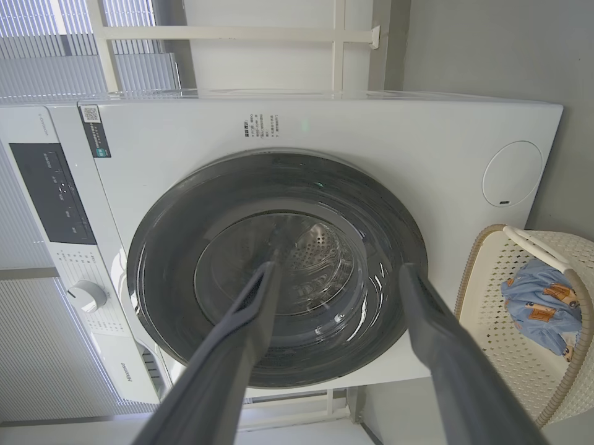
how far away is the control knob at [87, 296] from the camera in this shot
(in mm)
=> 469 mm.
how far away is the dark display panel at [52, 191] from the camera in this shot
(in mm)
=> 405 mm.
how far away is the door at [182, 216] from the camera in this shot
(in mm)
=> 403 mm.
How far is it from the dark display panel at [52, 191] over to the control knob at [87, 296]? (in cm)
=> 17.0 cm.
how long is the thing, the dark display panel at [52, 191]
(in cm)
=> 14.5 cm.
